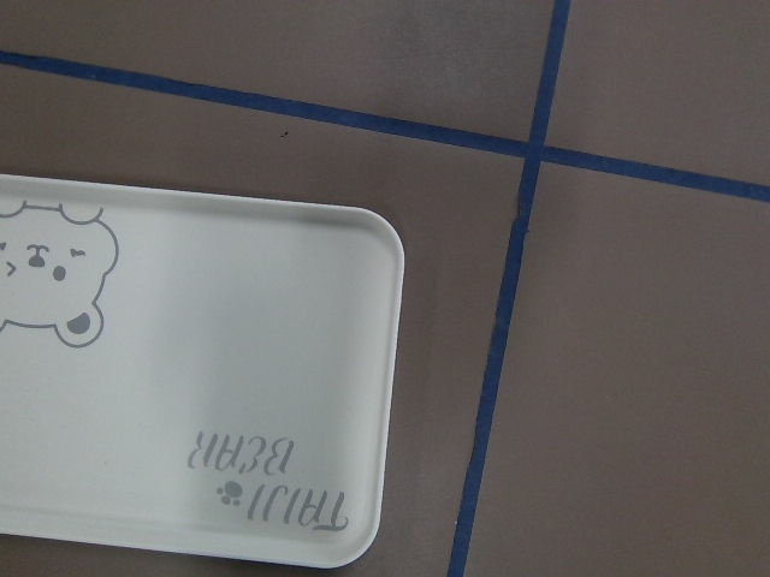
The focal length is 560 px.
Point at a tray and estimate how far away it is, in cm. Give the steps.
Location: (199, 341)
Edge pixels: (170, 550), (204, 193)
Span in pixels = √((204 - 170)² + (550 - 193)²) = 359 px
Physical span ≈ 22.6 cm
Depth = focal length × physical span / span in pixels = 560 × 22.6 / 359 = 35.3 cm
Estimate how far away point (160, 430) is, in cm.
35.4
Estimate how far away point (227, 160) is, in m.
0.36
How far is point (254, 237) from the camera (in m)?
0.35
